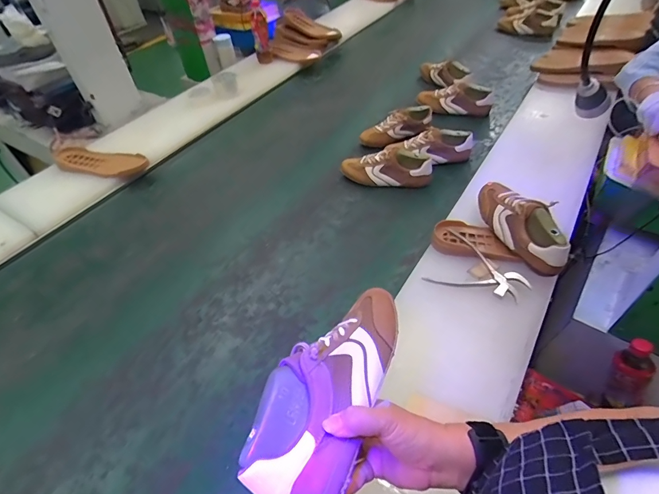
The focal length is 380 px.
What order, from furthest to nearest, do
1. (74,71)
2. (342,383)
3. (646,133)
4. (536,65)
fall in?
(536,65), (74,71), (646,133), (342,383)

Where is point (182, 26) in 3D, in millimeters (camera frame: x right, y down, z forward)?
(-665, -1002, 1706)

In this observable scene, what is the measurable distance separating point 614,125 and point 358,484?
1202mm

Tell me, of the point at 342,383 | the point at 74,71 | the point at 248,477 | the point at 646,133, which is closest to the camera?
the point at 248,477

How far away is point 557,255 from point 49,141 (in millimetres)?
1570

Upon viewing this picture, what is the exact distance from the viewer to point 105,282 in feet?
2.878

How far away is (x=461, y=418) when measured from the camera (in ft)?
1.932

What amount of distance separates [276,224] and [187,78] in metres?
1.339

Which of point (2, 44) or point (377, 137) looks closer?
point (377, 137)

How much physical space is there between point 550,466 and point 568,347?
71.0cm

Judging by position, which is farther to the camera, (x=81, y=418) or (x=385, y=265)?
(x=385, y=265)

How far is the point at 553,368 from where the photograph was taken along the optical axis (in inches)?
34.29

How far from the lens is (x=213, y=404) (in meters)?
0.658

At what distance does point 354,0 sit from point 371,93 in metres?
0.973

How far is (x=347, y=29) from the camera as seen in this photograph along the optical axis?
92.52 inches

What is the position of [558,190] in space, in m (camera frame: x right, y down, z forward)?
(0.847, -0.209, 1.395)

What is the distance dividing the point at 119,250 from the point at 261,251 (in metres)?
0.363

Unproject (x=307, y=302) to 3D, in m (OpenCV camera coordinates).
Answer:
(-0.046, 0.118, 0.798)

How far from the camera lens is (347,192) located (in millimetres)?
1042

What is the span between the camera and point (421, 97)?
132.5 cm

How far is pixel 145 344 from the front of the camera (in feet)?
2.503

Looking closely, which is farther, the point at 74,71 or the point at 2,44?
the point at 2,44

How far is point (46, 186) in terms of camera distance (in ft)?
3.450
